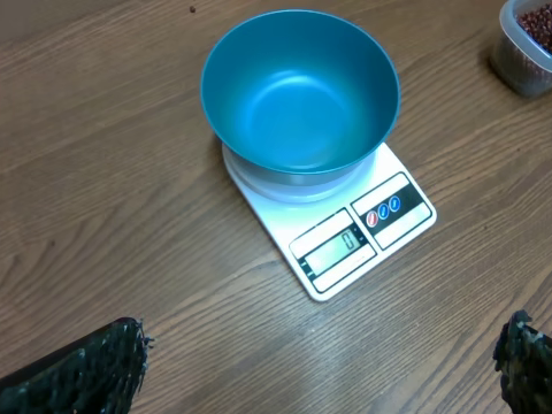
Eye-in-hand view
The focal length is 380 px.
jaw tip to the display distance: 257 millimeters
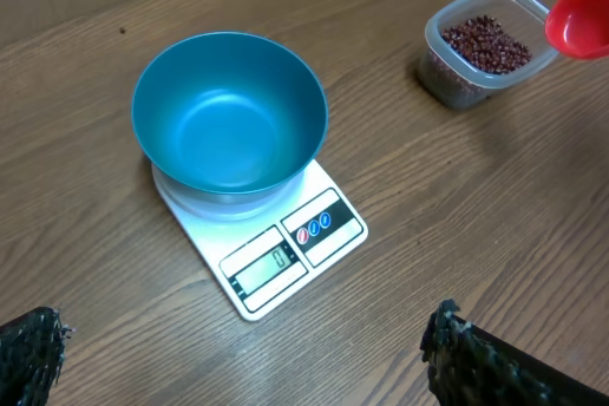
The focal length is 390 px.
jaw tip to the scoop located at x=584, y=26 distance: 407 millimeters
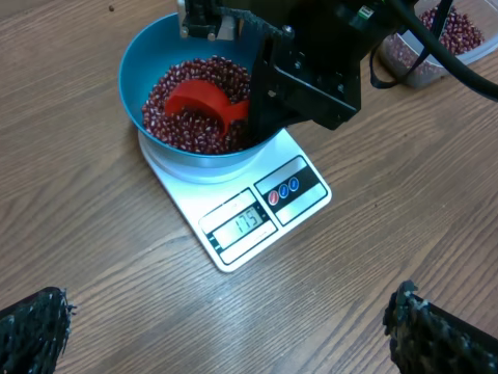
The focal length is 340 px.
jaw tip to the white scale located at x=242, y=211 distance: 258 millimeters
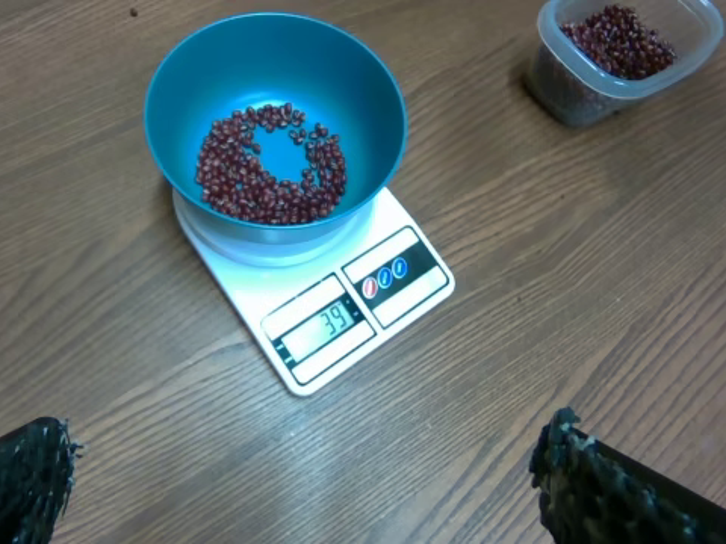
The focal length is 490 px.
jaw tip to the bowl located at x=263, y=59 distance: 330 millimeters
